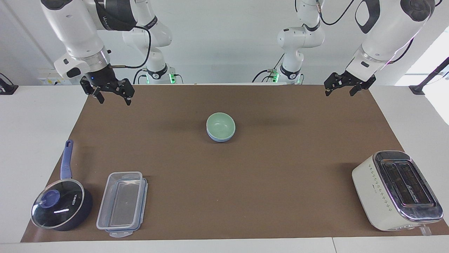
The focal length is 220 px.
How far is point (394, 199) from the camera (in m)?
0.710
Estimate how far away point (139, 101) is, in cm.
116.4
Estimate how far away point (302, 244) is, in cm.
77.7
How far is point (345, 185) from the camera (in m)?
0.911
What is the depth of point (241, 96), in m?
1.205
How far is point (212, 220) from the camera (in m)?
0.823
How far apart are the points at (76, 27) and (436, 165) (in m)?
1.453
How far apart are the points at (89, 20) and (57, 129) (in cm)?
78.9
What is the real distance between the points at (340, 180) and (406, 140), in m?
0.451
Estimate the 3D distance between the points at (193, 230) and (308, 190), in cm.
49.2
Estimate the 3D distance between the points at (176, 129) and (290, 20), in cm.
120.9
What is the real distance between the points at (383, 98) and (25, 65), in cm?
265.3
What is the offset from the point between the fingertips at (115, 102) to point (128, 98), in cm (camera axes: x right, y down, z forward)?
5.7, -0.7, -2.9
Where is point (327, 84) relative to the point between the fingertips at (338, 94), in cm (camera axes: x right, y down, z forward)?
-6.4, -2.7, -4.9
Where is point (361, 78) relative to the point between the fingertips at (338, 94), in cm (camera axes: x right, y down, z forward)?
-3.9, -1.4, -19.0
